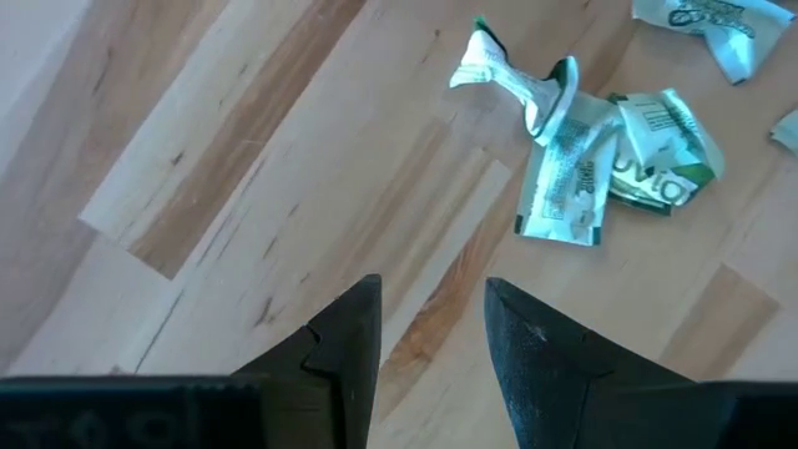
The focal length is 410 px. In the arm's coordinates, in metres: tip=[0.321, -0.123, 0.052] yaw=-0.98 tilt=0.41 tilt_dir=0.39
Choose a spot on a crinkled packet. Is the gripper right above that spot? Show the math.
Crinkled packet: pixel (544, 95)
Where the gripper would land: (416, 283)
Offset right in the image ≈ 0.047 m
Offset up in the image ≈ 0.071 m
Image right, in the arm's axes = (cos(yaw), sin(yaw)) = (cos(-0.98), sin(-0.98)) = (0.557, -0.830)
Image up, in the arm's axes = (-sin(yaw), cos(yaw)) = (0.830, 0.557)
Move = offset right * image right + offset up * image up = 0.047 * (0.557, -0.830) + 0.071 * (0.830, 0.557) = (0.085, 0.001) m
New position = tip + move = (0.321, -0.123) + (0.085, 0.001) = (0.406, -0.122) m
Distance to move = sqrt(0.085^2 + 0.001^2) = 0.085 m
Lined up (within 0.02 m)? 0.085 >= 0.02, so no
